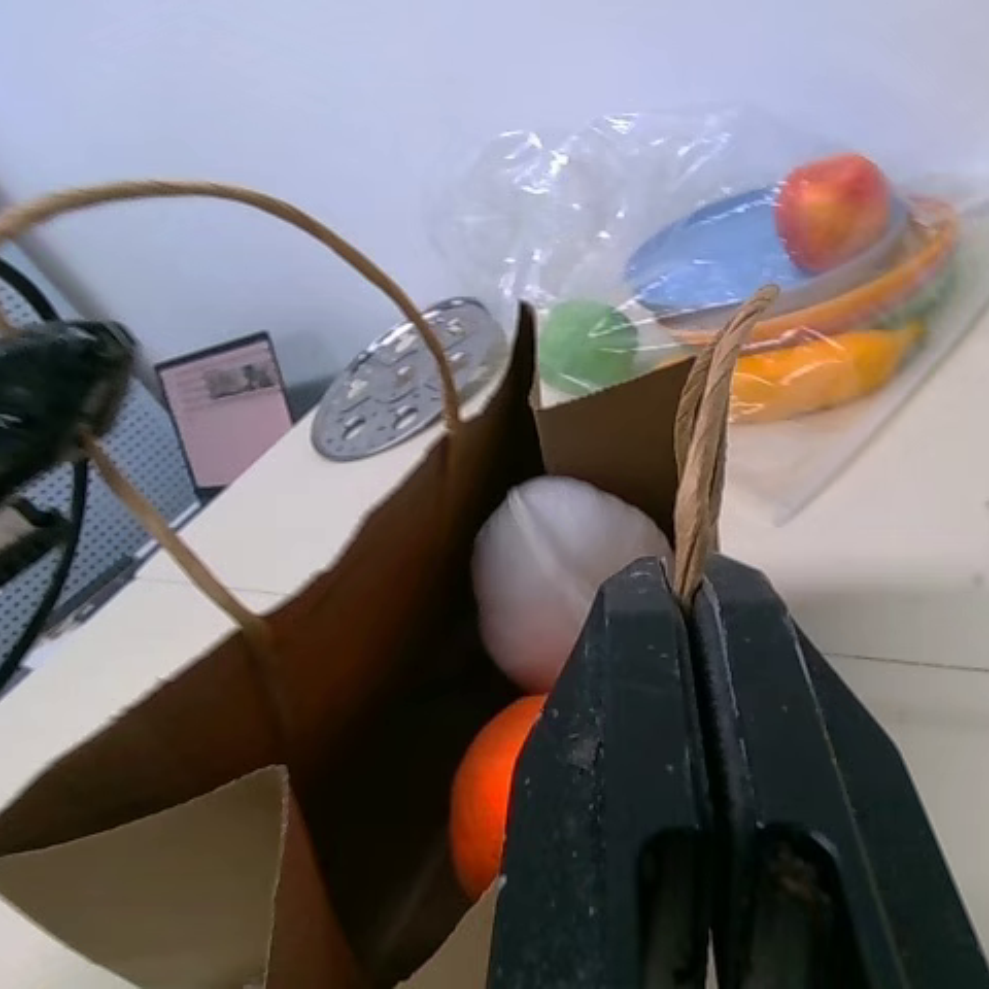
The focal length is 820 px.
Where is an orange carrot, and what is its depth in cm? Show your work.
Location: (493, 783)
Edge pixels: (460, 885), (509, 706)
Size in the image = sqrt((509 - 460)^2 + (885 - 706)^2) = 186 px
True size: about 5.2 cm
Distance = focal length * true size / size in the image = 820 * 5.2 / 186 = 22.9 cm
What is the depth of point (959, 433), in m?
0.37
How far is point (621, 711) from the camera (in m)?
0.07
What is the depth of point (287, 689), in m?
0.23
